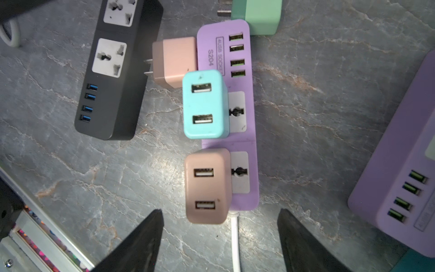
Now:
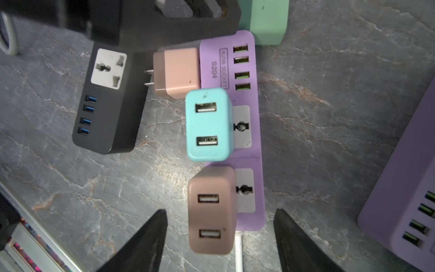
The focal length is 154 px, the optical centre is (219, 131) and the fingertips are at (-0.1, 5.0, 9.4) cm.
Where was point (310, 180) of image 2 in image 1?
[303, 165]
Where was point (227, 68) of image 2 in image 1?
[223, 56]
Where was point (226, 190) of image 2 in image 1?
[220, 165]
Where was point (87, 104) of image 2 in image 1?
[88, 92]
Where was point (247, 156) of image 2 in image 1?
[242, 140]
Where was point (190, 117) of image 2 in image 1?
[187, 97]
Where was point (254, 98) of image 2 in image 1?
[249, 84]
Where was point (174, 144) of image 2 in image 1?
[173, 132]
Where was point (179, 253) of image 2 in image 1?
[177, 236]
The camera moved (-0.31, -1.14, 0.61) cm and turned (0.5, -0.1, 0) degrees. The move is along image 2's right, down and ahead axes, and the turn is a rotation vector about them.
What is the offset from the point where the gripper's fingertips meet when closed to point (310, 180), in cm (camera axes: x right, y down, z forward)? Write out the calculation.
Same point in image 1: (303, 165)
Lens distortion: small
Corrected for the turn = (303, 165) rotated by (-0.5, 0.1, 0) degrees = (304, 166)
Disparity in y = 166 - 180 = -14 px
Pixels from centre = 166 - 131 = 35 px
Depth = (focal length × move down - pixels from centre × move ahead) / disparity = (154 × (-1.14) - 35 × 0.61) / (-14) = (-175.56 - 21.35) / (-14) = -196.91 / (-14) = 14.1 cm
Right of the camera ≈ 8.4 cm
Down from the camera ≈ 4.3 cm
From the fingertips = (right, down, depth) - fingertips = (8.4, 4.3, 14.1) - (-0.1, 5.0, 9.4) = (8.5, -0.7, 4.7) cm
Between the fingers? no
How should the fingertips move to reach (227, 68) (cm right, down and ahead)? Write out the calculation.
Same point in image 1: (223, 56)
Lens distortion: small, but non-square pixels can throw off triangulation
Depth by eye ≈ 13.4 cm
Right of the camera ≈ 0.7 cm
Down from the camera ≈ -5.1 cm
From the fingertips = (right, down, depth) - fingertips = (0.7, -5.1, 13.4) - (-0.1, 5.0, 9.4) = (0.8, -10.1, 4.0) cm
Between the fingers? no
